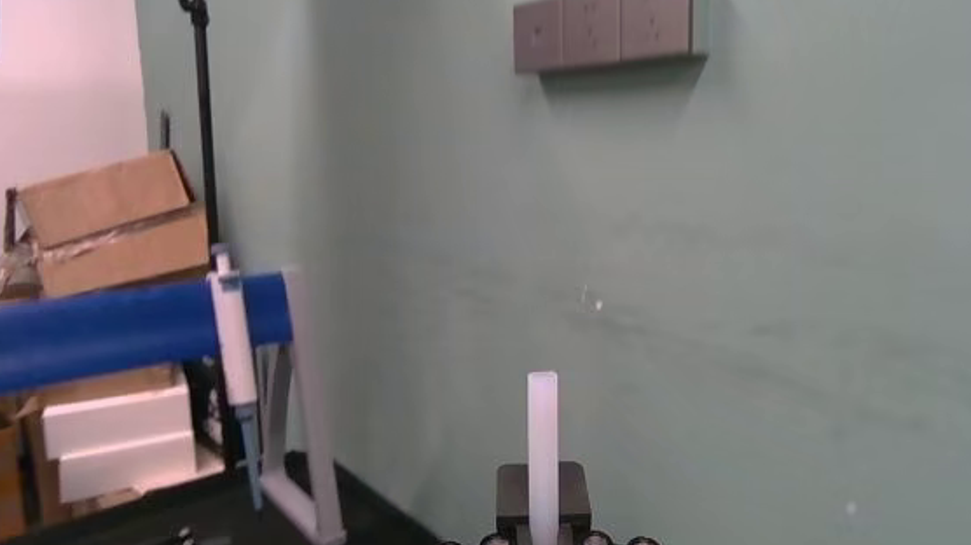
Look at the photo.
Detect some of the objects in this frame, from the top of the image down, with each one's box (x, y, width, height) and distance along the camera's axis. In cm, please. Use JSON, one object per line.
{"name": "cardboard box", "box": [16, 152, 192, 145], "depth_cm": 168.7}
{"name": "white box", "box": [42, 379, 150, 80], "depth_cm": 157.2}
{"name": "white box", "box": [58, 430, 138, 73], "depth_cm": 157.9}

